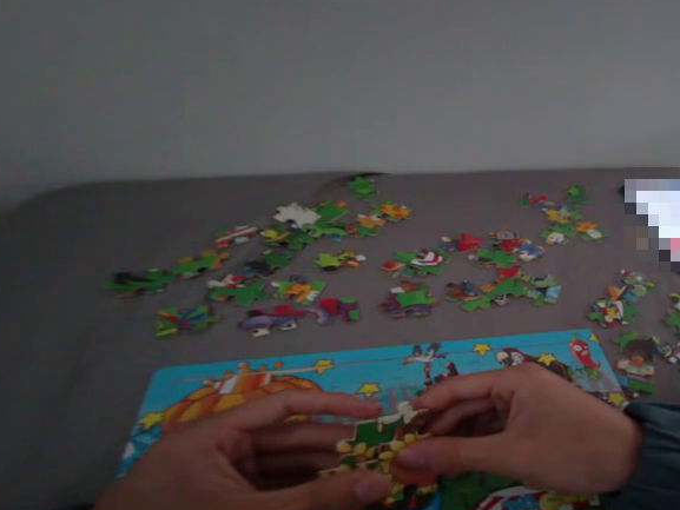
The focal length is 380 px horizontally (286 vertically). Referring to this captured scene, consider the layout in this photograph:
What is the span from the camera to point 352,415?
6.97 inches

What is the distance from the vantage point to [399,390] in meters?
0.236

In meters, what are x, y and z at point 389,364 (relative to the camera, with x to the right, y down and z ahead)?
(0.031, 0.099, 0.253)

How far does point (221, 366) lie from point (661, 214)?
429 mm

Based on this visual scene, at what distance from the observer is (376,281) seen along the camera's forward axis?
1.031ft

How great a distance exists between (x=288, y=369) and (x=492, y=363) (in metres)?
0.137

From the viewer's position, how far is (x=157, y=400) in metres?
0.267

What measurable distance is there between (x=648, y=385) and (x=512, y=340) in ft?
0.352

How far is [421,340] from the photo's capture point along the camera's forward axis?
0.265 meters

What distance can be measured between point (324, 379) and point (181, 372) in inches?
3.54

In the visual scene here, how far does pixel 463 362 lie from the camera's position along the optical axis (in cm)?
24.2

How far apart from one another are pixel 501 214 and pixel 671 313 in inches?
7.86

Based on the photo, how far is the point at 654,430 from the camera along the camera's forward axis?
118 millimetres

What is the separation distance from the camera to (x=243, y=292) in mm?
323

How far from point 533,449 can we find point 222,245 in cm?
31.0

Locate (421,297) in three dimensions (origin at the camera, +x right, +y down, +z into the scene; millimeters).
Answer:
(61, 43, 294)

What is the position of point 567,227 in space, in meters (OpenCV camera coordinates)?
(0.215, -0.043, 0.333)

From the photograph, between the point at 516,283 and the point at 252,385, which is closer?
the point at 252,385

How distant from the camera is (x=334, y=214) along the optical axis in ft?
1.261
